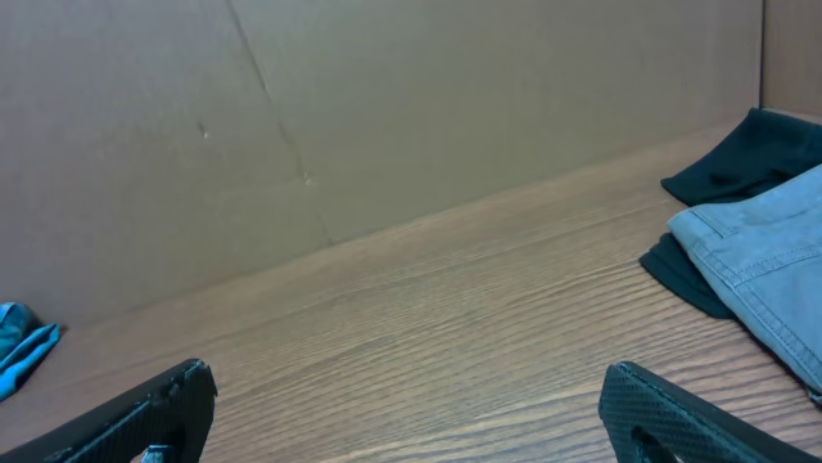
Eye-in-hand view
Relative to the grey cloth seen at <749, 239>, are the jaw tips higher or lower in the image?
Lower.

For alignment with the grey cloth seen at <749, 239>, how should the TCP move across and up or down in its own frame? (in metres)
0.268 m right; 0.071 m down.

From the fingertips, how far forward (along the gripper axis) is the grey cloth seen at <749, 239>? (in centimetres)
Roughly 22.3 cm.

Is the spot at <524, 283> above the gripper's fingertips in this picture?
Yes.

